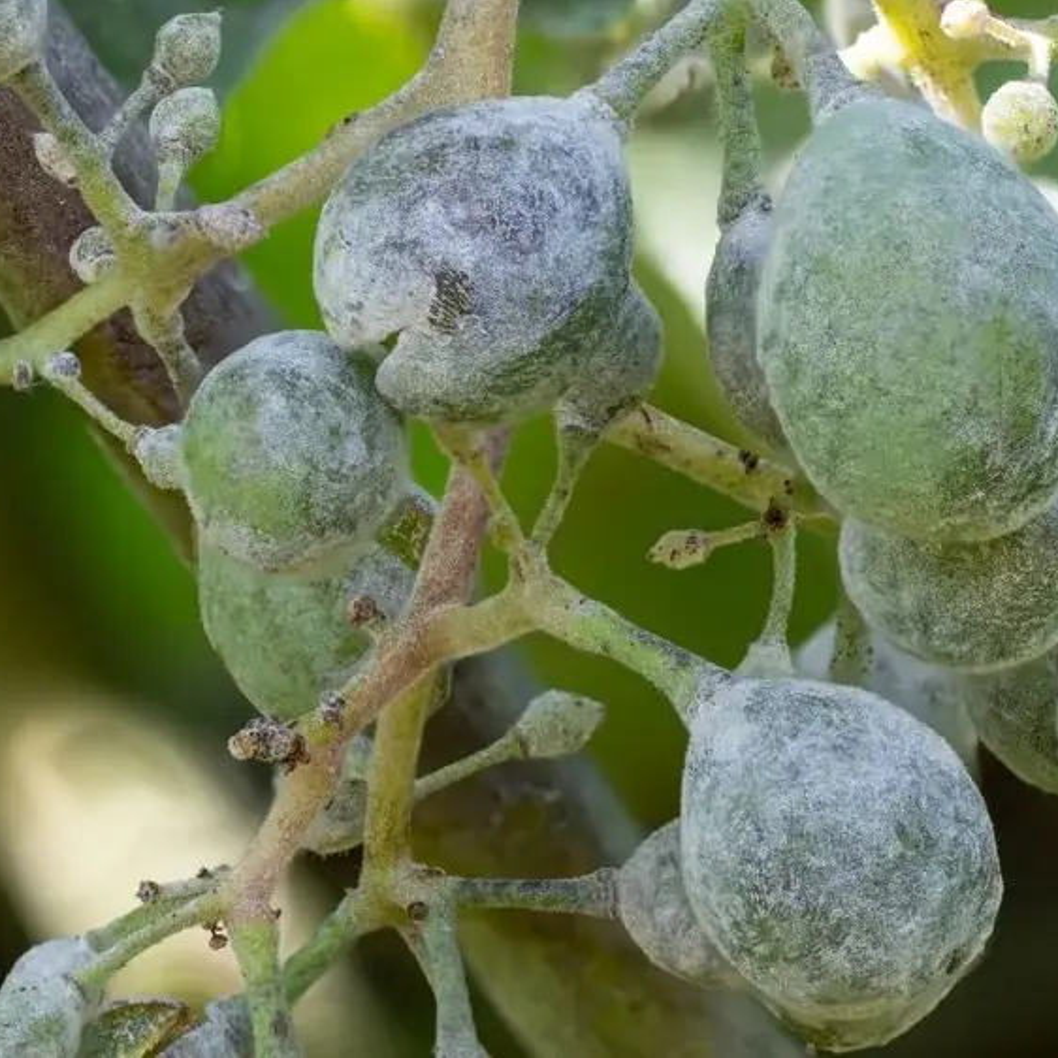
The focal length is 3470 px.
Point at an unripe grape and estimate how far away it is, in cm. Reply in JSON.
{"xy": [925, 328], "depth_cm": 10.3}
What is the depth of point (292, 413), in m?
0.111
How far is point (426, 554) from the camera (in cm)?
12.7
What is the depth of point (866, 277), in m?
0.103
